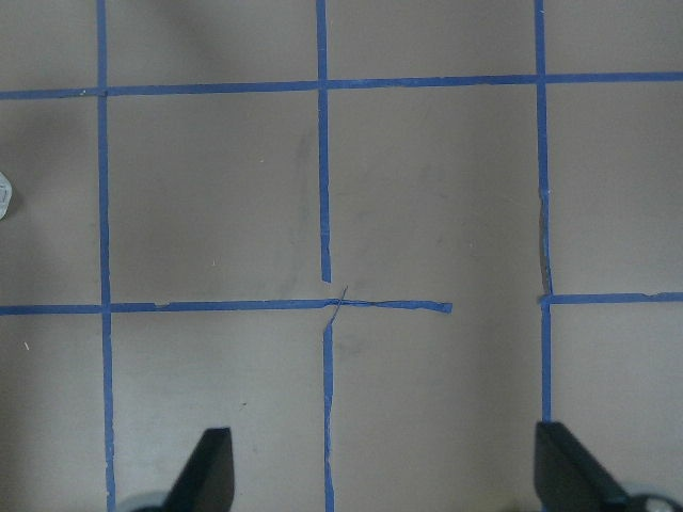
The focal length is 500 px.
Query: dist the surface at (53, 65) to the surface at (390, 26)? I need it in cm. No need to be exact. Say it as you would aloud.
Result: thirty-seven centimetres
Query: Please tell me the depth of the surface at (340, 90) as seen from the camera. I need it in cm. No need to be exact. Say it as you would aloud.
Result: fifty-four centimetres
Query: Distance of the surface at (53, 65) from the lens? I need it in cm. No need to be exact. Say it as you would aloud.
Result: fifty-four centimetres
